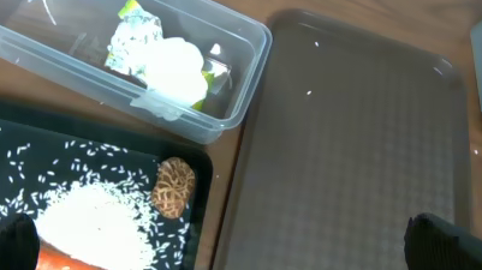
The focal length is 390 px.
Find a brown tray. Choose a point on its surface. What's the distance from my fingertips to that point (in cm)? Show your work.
Where the fingertips would meet: pixel (220, 235), depth ≈ 9.5 cm
Brown tray: pixel (353, 162), depth ≈ 48.9 cm
Ahead = object depth − fingertip depth = 48.9 − 9.5 = 39.4 cm
Right of the fingertips ≈ 16.4 cm
Down from the fingertips ≈ 4.7 cm
Distance = √(ahead² + right² + down²) = √(39.4² + 16.4² + 4.7²) = 42.9 cm
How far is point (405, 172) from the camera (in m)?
0.497
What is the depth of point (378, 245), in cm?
45.2
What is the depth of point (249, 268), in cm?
41.5
